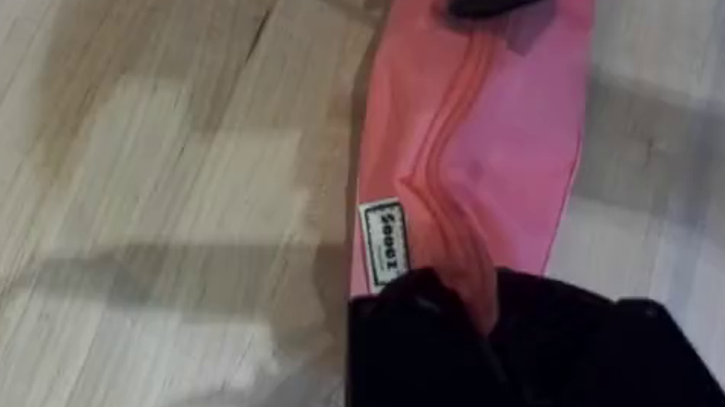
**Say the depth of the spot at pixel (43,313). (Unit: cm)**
23 centimeters

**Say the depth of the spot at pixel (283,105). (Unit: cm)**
27 centimeters

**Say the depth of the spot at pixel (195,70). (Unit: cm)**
26 centimeters

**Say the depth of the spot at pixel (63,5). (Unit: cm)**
26 centimeters

